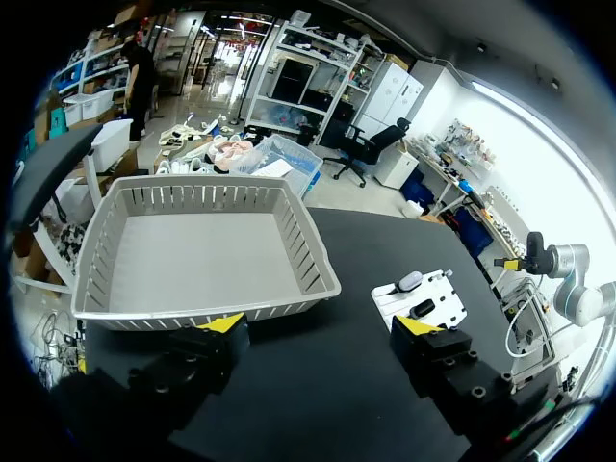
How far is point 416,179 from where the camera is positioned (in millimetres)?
3028

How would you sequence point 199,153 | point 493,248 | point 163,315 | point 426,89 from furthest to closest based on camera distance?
point 426,89, point 493,248, point 199,153, point 163,315

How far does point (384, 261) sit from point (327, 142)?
3.159 meters

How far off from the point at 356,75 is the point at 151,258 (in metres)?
3.462

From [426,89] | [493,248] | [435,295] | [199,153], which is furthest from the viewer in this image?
[426,89]

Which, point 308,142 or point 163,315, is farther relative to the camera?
point 308,142

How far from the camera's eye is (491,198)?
2.203 metres

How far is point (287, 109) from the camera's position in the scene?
2603mm

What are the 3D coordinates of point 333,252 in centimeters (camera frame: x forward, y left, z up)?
(40.4, -2.2, -2.1)

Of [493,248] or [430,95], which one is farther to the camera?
[430,95]

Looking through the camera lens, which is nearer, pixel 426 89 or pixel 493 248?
pixel 493 248

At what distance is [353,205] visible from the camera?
2.170 m

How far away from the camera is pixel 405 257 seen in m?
0.499

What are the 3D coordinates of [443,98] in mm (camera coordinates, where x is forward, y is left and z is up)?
(2553, -2238, 2658)

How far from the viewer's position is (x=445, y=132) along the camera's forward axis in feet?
9.427

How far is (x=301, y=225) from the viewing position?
32.1 cm

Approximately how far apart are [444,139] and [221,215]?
4.023m

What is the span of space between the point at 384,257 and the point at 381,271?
0.050m

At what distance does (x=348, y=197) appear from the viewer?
7.372 feet

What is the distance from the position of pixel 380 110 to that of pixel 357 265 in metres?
3.320

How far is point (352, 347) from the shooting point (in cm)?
27.8

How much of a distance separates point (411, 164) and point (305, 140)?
1.635 m

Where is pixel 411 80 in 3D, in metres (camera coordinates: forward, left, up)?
(2.337, -1.487, 2.700)
